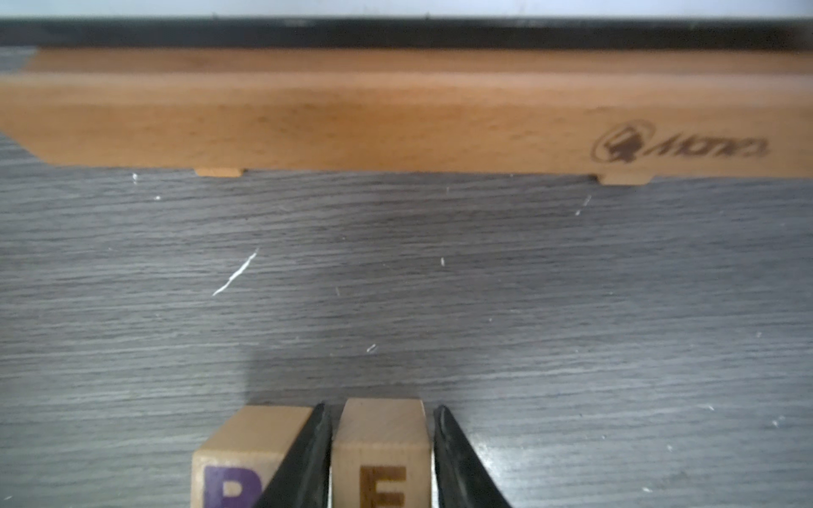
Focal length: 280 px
I need the offset from my fingertips to the wooden stand at pixel 625,117 along my own left/right, up/down and forward/back axes. Round it. Tell me briefly. -> 5 centimeters right, 9 centimeters up and 0 centimeters forward to get there.
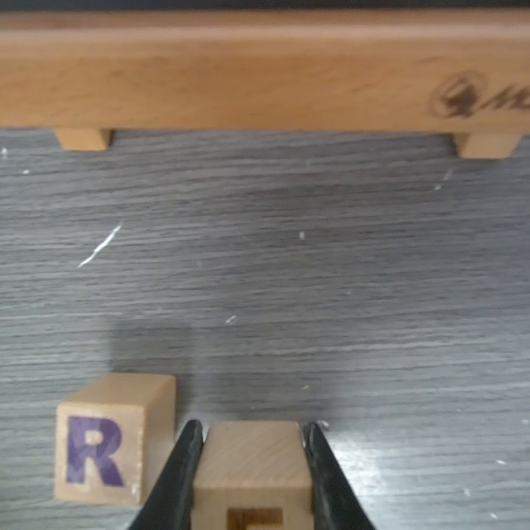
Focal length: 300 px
I need the offset from my fingertips to the wooden easel along my own left/right, up/down and forward/back axes. Round it. Tell me briefly. -> 5 centimeters right, 9 centimeters up and 1 centimeter forward to get there.
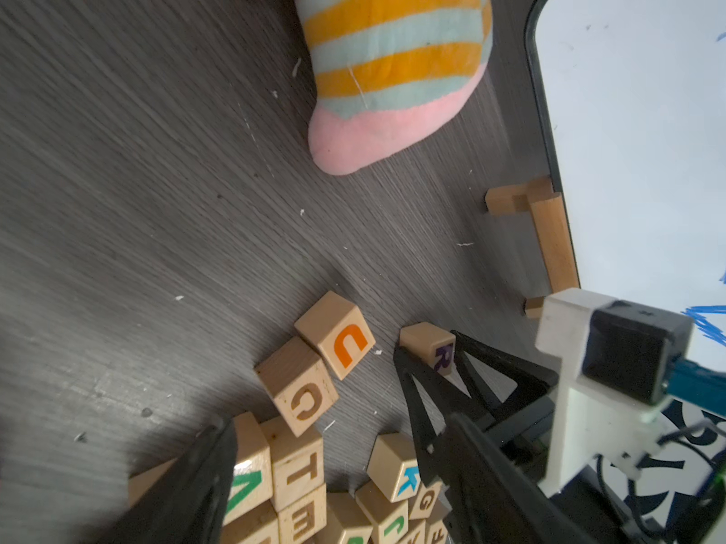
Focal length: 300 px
I need the offset from my fingertips to the wooden easel along my own left/right, up/down and forward/back axes. Round it. Tell me briefly. -> 15 centimeters right, 3 centimeters up and 16 centimeters forward to get there.
